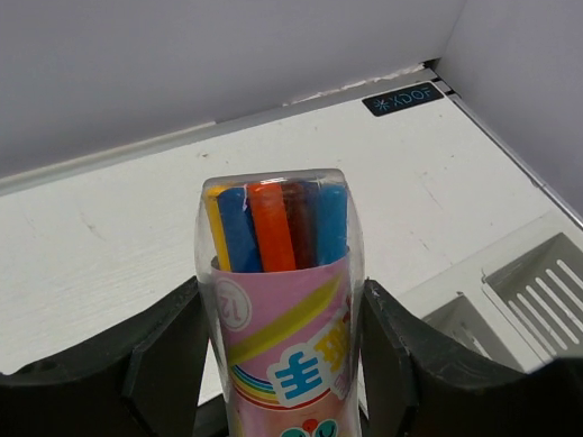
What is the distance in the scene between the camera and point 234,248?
0.115 m

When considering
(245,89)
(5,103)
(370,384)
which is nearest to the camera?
(370,384)

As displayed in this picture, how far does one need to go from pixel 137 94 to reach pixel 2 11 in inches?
5.08

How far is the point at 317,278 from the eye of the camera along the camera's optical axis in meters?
0.116

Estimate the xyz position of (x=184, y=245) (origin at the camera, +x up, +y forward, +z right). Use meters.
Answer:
(-0.024, 0.398, -0.096)

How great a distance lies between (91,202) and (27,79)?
11.6 centimetres

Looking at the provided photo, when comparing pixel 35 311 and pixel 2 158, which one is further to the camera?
pixel 2 158

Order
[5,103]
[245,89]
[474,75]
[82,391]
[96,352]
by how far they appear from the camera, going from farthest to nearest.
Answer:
[474,75], [245,89], [5,103], [96,352], [82,391]

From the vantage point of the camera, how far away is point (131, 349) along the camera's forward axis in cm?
8.4

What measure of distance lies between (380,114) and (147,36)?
271mm

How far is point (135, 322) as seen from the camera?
0.327 feet

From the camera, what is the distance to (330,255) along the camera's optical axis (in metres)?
0.119

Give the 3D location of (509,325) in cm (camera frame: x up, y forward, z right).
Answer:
(-5.8, 23.5, 11.9)

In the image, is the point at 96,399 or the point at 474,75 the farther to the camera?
the point at 474,75

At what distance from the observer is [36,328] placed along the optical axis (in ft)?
1.114

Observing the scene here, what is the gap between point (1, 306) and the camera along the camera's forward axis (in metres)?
0.347

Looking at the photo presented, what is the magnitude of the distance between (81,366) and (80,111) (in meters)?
0.414

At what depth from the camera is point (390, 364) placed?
9.5 cm

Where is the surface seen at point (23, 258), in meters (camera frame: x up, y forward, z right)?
(-0.034, 0.374, -0.227)

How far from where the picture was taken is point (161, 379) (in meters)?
0.094

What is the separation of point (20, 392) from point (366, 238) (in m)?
0.388

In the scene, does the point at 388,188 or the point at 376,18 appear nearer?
the point at 388,188

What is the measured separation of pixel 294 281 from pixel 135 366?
46 millimetres
